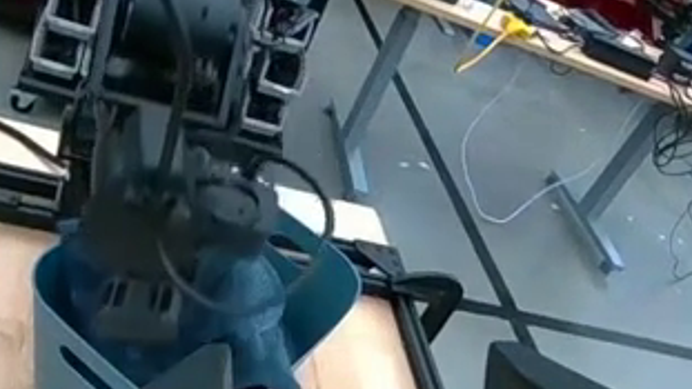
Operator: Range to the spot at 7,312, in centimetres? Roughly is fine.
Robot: 61 cm
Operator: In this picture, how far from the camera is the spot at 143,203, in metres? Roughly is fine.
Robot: 0.37 m
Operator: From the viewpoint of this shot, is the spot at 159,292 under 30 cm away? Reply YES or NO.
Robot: NO
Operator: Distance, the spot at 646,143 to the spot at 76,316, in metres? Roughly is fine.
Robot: 2.88 m
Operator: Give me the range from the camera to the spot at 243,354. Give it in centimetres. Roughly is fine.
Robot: 49 cm
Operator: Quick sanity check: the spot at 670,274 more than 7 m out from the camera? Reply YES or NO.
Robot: NO
